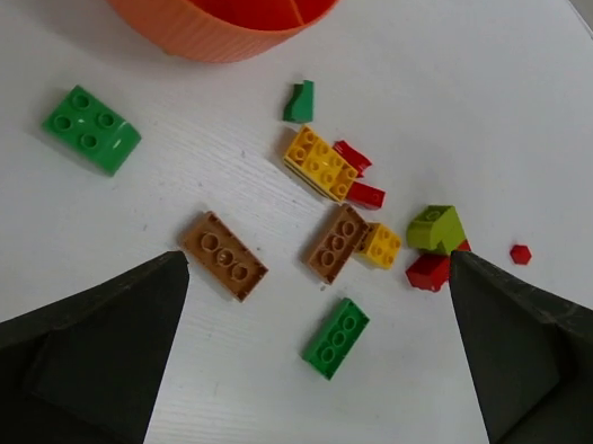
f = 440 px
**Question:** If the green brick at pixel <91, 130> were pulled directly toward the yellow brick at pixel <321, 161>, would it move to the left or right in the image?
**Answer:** Right.

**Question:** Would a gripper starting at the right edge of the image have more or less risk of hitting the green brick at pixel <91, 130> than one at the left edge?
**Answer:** Less.

